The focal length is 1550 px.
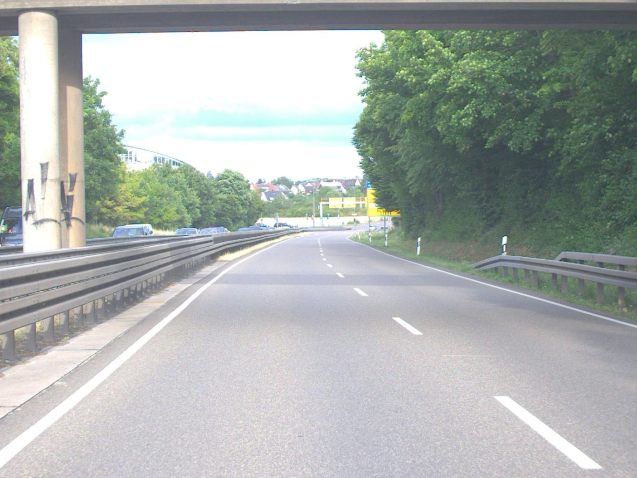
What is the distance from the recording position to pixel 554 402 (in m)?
13.1

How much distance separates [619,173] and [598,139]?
2681mm

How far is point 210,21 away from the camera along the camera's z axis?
26380mm

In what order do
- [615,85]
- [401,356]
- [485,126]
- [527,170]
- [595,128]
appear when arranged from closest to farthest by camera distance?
1. [401,356]
2. [615,85]
3. [595,128]
4. [485,126]
5. [527,170]

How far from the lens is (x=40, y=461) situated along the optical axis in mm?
9831

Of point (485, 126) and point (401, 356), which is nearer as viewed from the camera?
point (401, 356)

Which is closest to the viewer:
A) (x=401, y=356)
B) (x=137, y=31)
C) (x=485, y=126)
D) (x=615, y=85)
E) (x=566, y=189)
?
(x=401, y=356)

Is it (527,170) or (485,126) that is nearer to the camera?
(485,126)

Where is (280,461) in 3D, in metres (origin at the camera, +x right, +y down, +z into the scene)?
(-0.24, 1.40, 9.83)

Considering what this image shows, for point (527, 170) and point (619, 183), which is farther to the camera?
point (527, 170)

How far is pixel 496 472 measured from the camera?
30.8ft

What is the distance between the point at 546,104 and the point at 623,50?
18370mm

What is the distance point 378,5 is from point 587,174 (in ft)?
124

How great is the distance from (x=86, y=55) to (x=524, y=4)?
781 centimetres

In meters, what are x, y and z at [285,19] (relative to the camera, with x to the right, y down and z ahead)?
(-0.56, -3.69, 26.27)

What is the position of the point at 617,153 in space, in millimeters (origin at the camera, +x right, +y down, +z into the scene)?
(9909, -2800, 51540)

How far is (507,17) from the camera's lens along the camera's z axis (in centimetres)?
2609

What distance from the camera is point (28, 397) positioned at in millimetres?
13335

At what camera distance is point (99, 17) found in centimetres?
2641

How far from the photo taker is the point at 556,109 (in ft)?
176

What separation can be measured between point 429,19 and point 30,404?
14.9 meters

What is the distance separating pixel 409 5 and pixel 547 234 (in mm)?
41274

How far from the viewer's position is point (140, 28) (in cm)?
2675
